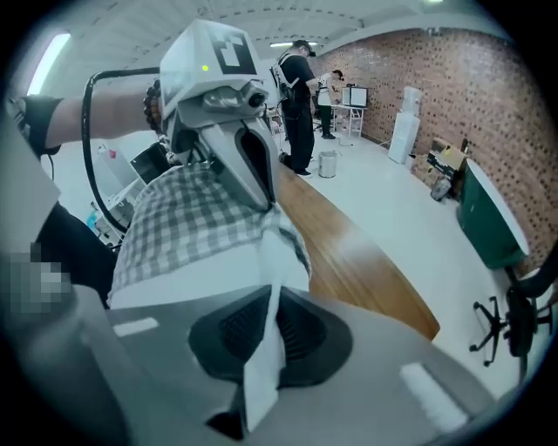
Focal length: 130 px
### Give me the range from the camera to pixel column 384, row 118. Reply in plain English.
1.87 m, roughly.

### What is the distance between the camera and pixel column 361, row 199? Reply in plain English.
Close to 1.37 m.

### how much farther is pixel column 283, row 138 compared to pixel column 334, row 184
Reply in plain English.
About 1.47 m.

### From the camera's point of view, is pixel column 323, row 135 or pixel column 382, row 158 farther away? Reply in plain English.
Pixel column 323, row 135 is the more distant one.

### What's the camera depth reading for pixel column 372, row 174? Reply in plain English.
It's roughly 1.63 m from the lens.

